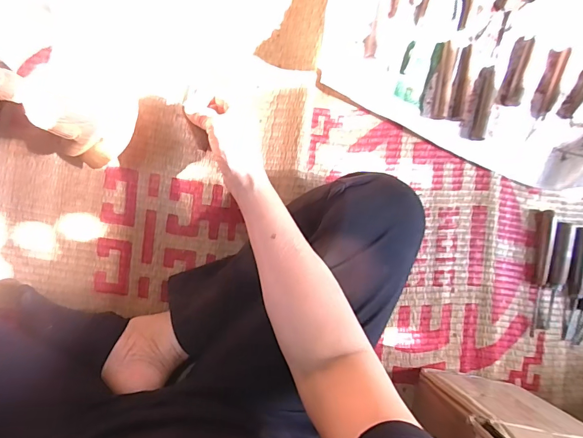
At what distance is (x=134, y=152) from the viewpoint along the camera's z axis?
19.21 inches

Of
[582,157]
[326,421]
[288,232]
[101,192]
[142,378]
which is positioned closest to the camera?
[326,421]

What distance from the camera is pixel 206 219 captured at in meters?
0.51

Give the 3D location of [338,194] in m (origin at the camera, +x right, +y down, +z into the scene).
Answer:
(0.051, -0.027, 0.437)

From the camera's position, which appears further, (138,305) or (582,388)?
(582,388)

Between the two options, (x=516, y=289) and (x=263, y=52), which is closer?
(x=263, y=52)

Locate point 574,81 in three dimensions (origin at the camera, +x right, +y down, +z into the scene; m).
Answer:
(0.397, -0.194, 0.585)

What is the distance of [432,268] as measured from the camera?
577mm

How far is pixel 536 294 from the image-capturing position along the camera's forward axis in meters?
0.60

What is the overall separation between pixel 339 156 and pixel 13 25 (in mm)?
432

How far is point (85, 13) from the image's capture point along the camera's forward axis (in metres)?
0.46

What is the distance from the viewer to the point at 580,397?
0.61 metres

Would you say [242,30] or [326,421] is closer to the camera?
[326,421]

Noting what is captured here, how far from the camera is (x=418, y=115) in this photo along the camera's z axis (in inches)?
22.13

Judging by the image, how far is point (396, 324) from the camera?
570 mm

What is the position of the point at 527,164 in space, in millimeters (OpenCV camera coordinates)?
(338, -78, 590)

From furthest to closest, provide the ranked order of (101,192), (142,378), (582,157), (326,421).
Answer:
(582,157)
(101,192)
(142,378)
(326,421)

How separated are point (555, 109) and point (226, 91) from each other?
0.47 metres

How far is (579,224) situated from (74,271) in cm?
71.0

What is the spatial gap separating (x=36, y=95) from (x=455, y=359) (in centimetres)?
63.4

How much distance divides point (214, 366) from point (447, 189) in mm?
402

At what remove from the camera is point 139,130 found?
0.49 m

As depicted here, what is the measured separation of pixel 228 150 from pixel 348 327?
0.697 ft
